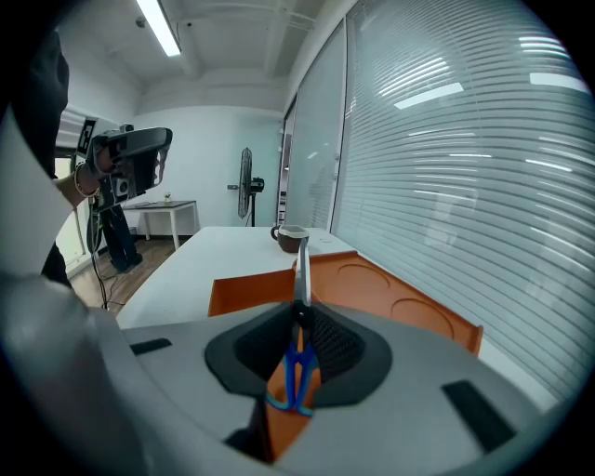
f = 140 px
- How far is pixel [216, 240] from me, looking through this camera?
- 46.7 cm.
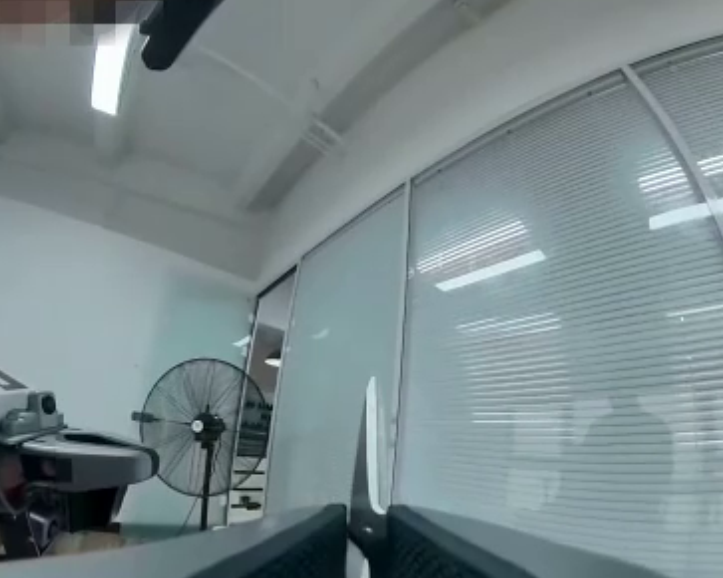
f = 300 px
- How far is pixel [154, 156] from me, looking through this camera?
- 269.9 cm.
